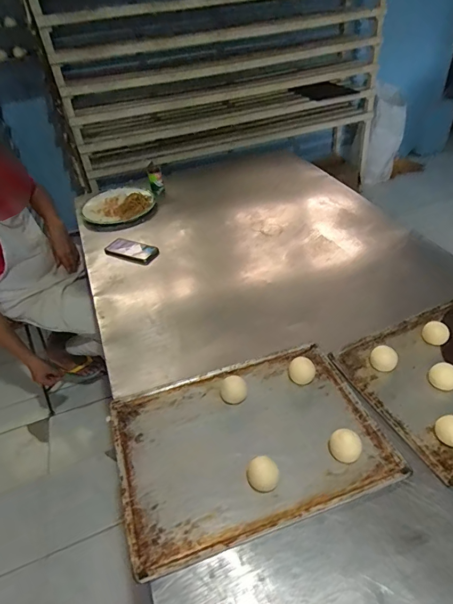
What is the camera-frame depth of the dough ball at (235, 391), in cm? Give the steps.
Edges: (233, 374), (233, 405)
Actual size across the view ~ 5.9 cm
Apparent size = 405 - 374 = 31 px
Focal length ~ 400 px
Depth = focal length * actual size / apparent size = 400 * 5.9 / 31 = 76.1 cm
